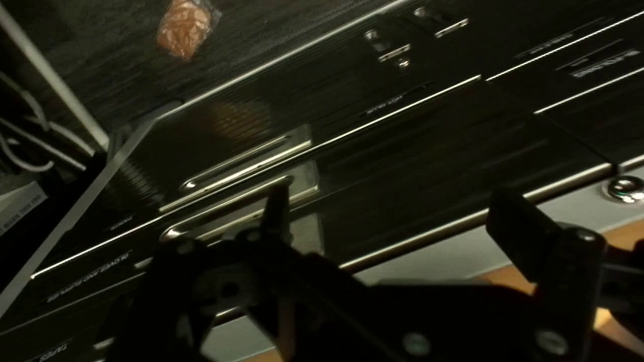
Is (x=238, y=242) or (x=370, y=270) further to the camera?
(x=370, y=270)

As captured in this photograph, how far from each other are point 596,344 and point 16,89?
1375 millimetres

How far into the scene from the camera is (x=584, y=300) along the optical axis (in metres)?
0.080

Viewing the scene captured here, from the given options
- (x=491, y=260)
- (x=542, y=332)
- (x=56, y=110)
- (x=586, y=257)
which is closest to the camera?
(x=542, y=332)

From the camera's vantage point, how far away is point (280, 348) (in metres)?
0.104

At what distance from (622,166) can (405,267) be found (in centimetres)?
14.1

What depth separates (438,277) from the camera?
0.709 ft

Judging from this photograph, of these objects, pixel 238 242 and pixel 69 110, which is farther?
pixel 69 110

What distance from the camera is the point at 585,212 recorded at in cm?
21.1

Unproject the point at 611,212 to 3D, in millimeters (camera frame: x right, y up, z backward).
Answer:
(159, -17, -204)

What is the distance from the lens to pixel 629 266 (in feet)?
0.363

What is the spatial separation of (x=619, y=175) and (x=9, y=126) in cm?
137.4

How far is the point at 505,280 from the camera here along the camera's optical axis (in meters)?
0.197

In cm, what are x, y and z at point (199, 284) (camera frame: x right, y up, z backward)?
(-3.3, -2.7, -9.8)

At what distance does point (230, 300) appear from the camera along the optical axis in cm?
11.5

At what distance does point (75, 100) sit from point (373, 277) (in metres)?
1.195

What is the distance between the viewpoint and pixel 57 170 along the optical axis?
1170 millimetres

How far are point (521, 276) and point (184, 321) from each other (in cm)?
18.0

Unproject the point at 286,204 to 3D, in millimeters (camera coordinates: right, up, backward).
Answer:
(-14, -8, -140)

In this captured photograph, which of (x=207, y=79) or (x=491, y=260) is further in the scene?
(x=207, y=79)

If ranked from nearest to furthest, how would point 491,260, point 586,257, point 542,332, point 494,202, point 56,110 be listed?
1. point 542,332
2. point 586,257
3. point 494,202
4. point 491,260
5. point 56,110

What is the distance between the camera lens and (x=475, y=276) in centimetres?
20.6

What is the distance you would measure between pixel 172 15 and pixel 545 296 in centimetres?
117.4
